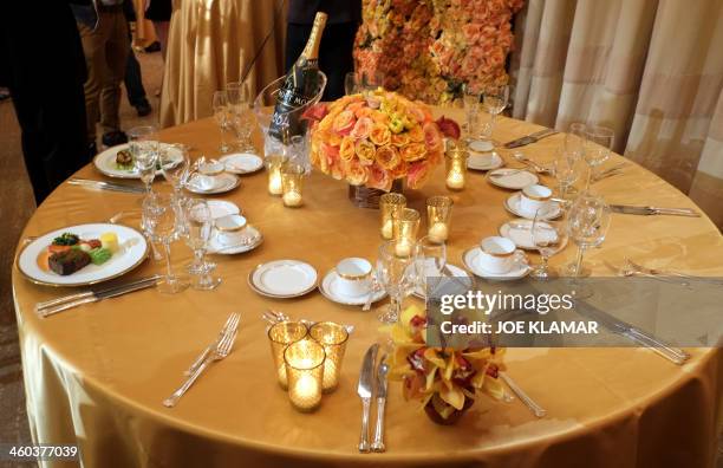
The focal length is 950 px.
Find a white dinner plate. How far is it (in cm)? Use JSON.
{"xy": [91, 271], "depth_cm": 177.6}
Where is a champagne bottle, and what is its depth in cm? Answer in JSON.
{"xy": [298, 86], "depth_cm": 216.0}
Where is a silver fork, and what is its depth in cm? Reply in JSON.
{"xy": [209, 359], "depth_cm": 157.7}
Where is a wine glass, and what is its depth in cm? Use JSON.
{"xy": [163, 234], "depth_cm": 178.4}
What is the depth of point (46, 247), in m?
1.821
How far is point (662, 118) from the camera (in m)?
2.838
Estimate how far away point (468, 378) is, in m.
1.439
